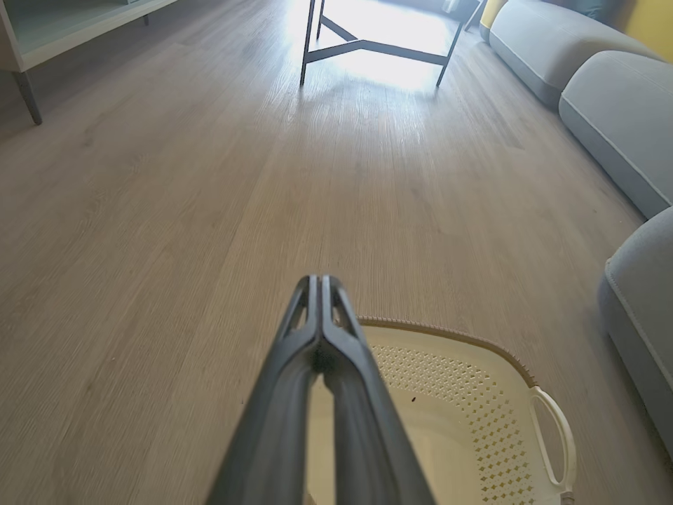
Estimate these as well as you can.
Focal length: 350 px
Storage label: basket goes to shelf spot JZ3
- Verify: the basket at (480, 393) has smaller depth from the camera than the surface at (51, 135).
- Yes.
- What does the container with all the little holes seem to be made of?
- Cream-coloured plastic
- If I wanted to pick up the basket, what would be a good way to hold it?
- Lift it by the looped handle on its side and keep it level.
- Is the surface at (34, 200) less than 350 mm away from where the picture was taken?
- No.
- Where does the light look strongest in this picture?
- At the top, glaring off the floor
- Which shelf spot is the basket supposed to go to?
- The basket should go to shelf spot JZ3.
